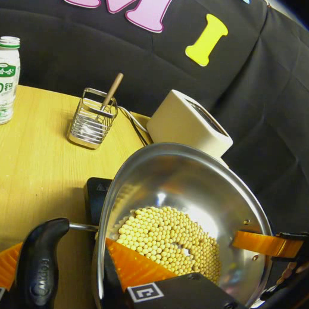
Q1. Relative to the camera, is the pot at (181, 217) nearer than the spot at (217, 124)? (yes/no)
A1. Yes

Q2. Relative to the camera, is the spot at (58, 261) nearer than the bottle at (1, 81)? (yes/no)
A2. Yes

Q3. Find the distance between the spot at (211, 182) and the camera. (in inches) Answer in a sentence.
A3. The range from the camera to the spot at (211, 182) is 10.1 in.

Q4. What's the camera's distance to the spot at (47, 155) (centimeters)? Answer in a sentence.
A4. Seen from the camera, the spot at (47, 155) lies at a depth of 31.1 cm.

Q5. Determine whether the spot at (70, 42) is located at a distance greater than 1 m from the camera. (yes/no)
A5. No

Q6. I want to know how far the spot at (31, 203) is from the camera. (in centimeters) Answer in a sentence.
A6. The z-distance from the camera to the spot at (31, 203) is 22.5 cm.

